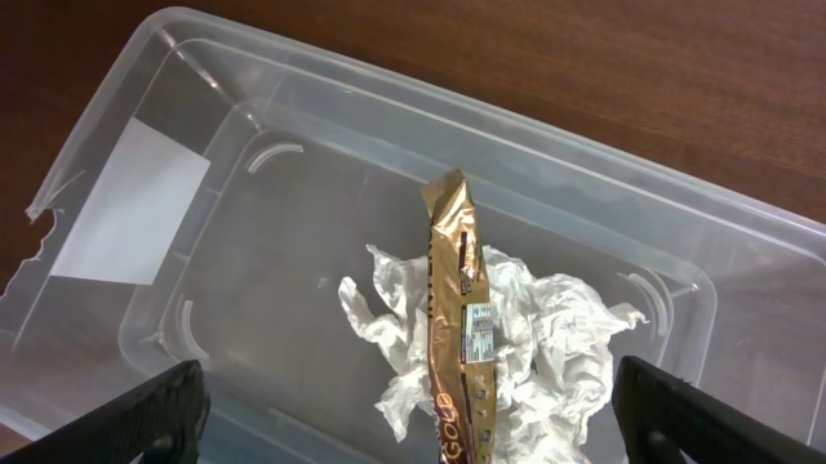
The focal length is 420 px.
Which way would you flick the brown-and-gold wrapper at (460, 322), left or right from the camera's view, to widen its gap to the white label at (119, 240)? right
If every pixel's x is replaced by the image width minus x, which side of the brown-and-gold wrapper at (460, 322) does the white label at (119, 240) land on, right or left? right
